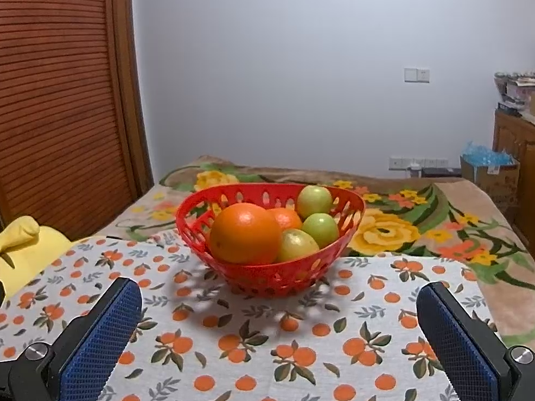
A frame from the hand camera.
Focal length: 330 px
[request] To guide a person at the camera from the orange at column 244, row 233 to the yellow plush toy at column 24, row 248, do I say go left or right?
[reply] left
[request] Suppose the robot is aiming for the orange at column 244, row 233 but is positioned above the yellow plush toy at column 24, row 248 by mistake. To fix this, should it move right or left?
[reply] right
